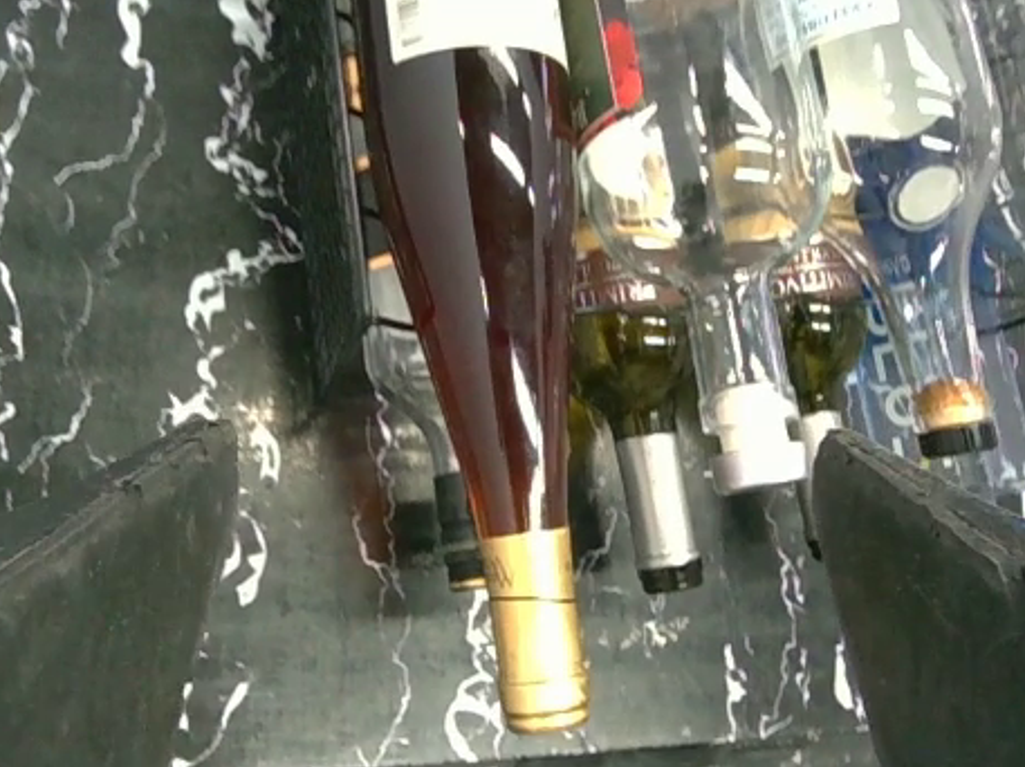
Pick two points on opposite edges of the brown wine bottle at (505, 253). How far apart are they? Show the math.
Real span: about 5.9 cm
Endpoints: (397, 267), (570, 246)
Span in pixels = sqrt((570 - 397)^2 + (267 - 246)^2) = 174 px
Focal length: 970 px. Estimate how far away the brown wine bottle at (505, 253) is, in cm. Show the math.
Depth = focal length * real span / span in pixels = 970 * 5.9 / 174 = 32.9 cm
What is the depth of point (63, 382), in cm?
41.4
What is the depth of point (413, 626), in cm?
43.7
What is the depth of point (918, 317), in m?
0.38
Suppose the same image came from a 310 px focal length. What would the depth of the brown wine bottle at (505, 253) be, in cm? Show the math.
Depth = focal length * real span / span in pixels = 310 * 5.9 / 174 = 10.5 cm
